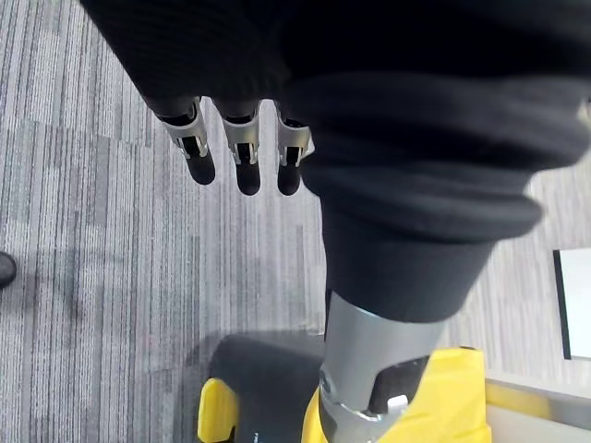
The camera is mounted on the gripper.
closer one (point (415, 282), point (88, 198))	Point (415, 282).
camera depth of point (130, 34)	63 millimetres.
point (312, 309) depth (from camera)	747 millimetres.
